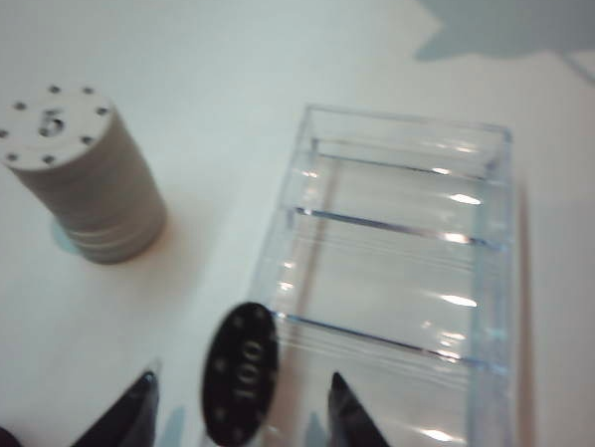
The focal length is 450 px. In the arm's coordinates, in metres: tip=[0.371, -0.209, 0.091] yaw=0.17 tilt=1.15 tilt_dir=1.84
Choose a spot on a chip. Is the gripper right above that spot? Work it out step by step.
Chip: at (240, 371)
Spot straight below the gripper: (288, 436)
Offset right in the image ≈ -0.007 m
Offset up in the image ≈ 0.010 m
Image right, in the arm's axes = (cos(yaw), sin(yaw)) = (cos(0.17), sin(0.17)) = (0.986, 0.169)
Image up, in the arm's axes = (-sin(yaw), cos(yaw)) = (-0.169, 0.986)
Move = offset right × image right + offset up × image up = -0.007 × (0.986, 0.169) + 0.010 × (-0.169, 0.986) = (-0.009, 0.009) m
Goal = tip + move = (0.371, -0.209) + (-0.009, 0.009) = (0.362, -0.200) m
Length of the move = √((-0.009)² + 0.009²) = 0.013 m
Lined up (within 0.02 m)? 0.013 < 0.02, so yes
